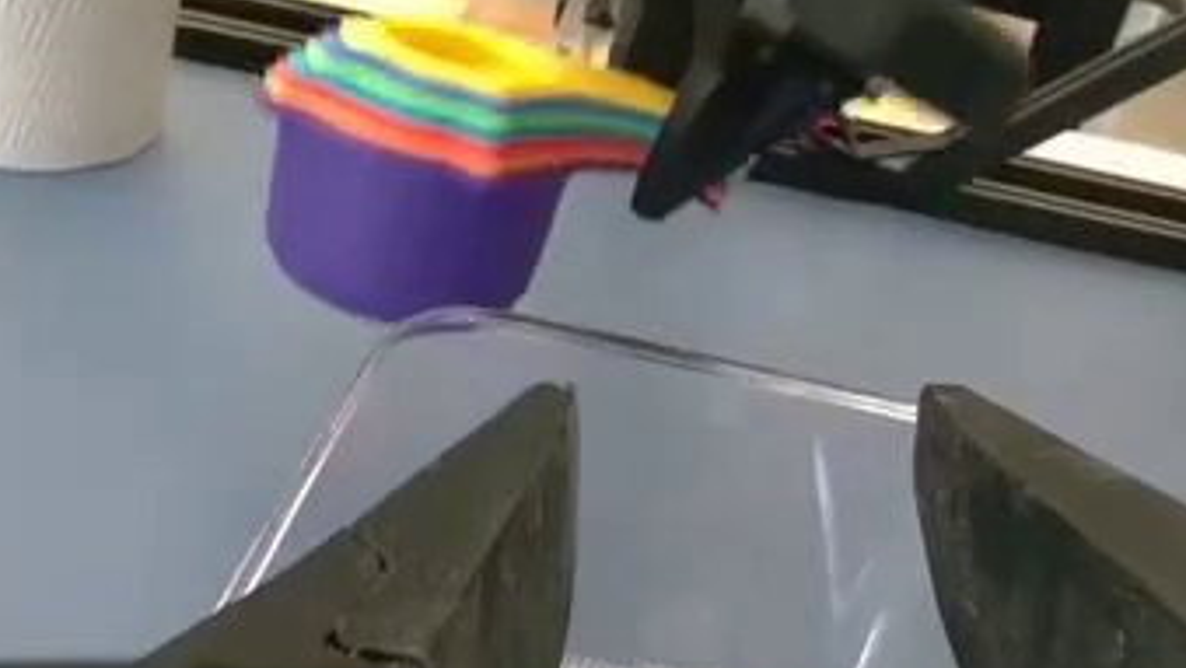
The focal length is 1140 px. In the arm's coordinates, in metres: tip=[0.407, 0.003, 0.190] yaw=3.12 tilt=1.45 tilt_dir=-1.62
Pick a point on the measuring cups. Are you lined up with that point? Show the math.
Measuring cups: pixel (435, 152)
Spot straight below the gripper: below the picture
Offset right in the picture ≈ -0.055 m
Offset up in the picture ≈ 0.180 m
Picture right, in the arm's axes = (cos(yaw), sin(yaw)) = (cos(3.12), sin(3.12)) = (-1.000, 0.022)
Picture up, in the arm's axes = (-sin(yaw), cos(yaw)) = (-0.022, -1.000)
Move = offset right · picture right + offset up · picture up = -0.055 · (-1.000, 0.022) + 0.180 · (-0.022, -1.000) = (0.051, -0.181) m
New position = tip + move = (0.407, 0.003) + (0.051, -0.181) = (0.458, -0.178) m
Distance to move = √(0.051² + (-0.181)²) = 0.188 m
Lined up (within 0.02 m)? 0.188 ≥ 0.02, so no
